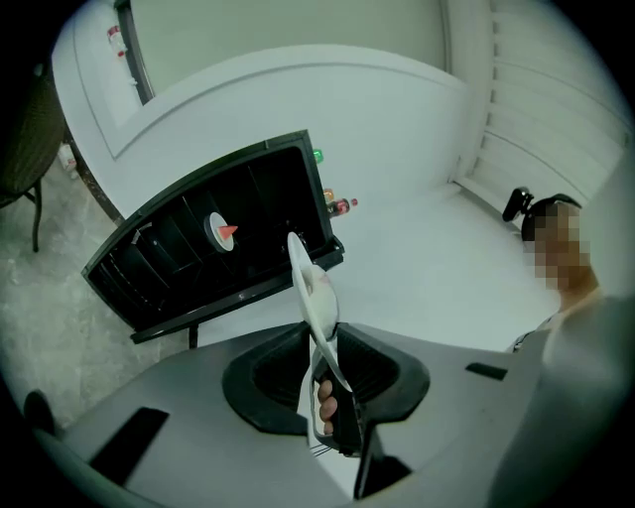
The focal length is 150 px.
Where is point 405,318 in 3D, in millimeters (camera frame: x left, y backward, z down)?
(-433, -674, 340)

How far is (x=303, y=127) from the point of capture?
57.0 cm

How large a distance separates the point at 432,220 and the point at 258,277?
1.275m

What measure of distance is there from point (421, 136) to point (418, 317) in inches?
46.91

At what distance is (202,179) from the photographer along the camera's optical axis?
28.4 centimetres

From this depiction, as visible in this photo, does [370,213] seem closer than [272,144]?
No

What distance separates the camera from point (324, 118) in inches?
22.45

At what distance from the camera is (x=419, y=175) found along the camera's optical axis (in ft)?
3.417

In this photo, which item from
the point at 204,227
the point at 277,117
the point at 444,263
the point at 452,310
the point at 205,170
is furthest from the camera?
the point at 444,263

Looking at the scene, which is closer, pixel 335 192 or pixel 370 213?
pixel 335 192

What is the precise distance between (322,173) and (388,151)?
1.552 ft

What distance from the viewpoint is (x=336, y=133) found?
2.097 feet

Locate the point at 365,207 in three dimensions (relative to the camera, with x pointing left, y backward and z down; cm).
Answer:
(-33.3, -106.5, -33.4)

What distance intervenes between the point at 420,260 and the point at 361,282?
416 millimetres

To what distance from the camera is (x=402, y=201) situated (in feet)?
3.811

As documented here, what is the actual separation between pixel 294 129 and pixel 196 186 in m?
0.514

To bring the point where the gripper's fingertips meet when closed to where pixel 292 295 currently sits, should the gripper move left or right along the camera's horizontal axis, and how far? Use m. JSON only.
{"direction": "left", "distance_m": 0.171}

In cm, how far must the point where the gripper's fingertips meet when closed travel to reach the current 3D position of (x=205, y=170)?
41.1

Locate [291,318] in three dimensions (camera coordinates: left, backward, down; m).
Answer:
(0.155, -0.744, 0.349)

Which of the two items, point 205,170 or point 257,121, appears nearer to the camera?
point 205,170

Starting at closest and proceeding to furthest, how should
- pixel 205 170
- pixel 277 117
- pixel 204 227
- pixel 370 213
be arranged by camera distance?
pixel 205 170 → pixel 204 227 → pixel 277 117 → pixel 370 213

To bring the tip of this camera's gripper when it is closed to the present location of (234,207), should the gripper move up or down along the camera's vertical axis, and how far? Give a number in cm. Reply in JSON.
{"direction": "up", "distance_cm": 24.1}

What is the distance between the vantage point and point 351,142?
699mm

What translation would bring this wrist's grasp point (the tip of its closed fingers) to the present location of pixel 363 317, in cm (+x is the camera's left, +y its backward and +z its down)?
(-21.0, -60.4, 28.0)

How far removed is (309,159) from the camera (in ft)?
1.162

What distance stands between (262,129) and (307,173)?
40.3cm

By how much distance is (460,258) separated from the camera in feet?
2.633
